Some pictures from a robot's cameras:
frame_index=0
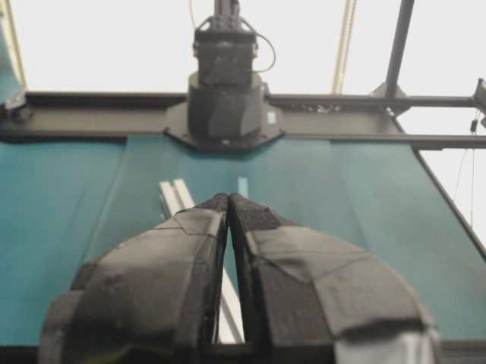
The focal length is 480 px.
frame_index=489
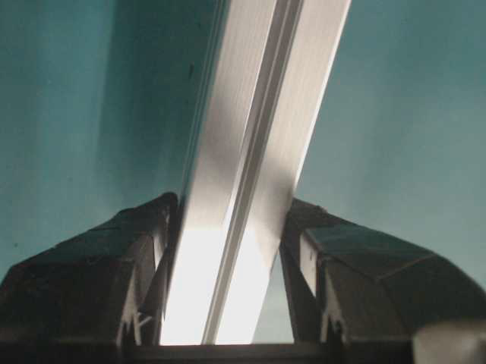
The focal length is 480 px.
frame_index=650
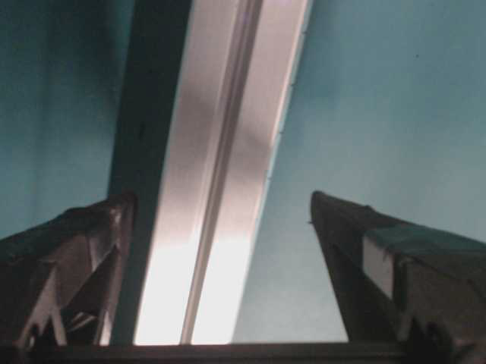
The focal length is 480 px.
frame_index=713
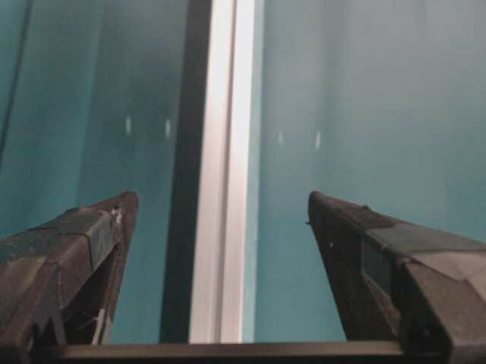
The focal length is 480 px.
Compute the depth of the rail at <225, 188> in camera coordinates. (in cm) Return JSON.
{"estimate_cm": 31.7}
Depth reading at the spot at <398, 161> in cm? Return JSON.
{"estimate_cm": 37.6}
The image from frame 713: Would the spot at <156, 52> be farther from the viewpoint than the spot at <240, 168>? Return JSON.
{"estimate": true}
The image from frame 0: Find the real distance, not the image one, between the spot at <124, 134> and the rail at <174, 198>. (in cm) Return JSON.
{"estimate_cm": 23.6}
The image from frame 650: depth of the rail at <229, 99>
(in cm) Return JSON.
{"estimate_cm": 11.8}
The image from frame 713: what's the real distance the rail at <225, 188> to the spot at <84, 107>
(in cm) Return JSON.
{"estimate_cm": 14.0}
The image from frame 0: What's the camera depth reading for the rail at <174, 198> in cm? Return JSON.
{"estimate_cm": 62.6}
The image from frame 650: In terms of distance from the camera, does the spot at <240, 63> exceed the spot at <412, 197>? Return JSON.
{"estimate": false}
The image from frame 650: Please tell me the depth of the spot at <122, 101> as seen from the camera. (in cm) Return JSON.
{"estimate_cm": 17.9}
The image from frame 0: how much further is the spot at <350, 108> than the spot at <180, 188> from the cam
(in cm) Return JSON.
{"estimate_cm": 28.9}
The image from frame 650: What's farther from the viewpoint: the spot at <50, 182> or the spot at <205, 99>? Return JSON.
{"estimate": "spot at <50, 182>"}
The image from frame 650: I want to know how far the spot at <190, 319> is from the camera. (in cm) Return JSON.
{"estimate_cm": 13.1}
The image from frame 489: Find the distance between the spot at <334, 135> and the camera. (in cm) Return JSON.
{"estimate_cm": 24.6}
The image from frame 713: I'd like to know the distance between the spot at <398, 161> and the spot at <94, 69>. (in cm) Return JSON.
{"estimate_cm": 25.1}
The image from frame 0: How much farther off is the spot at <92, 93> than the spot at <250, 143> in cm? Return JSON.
{"estimate_cm": 14.9}
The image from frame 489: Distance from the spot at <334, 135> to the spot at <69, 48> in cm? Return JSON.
{"estimate_cm": 13.5}
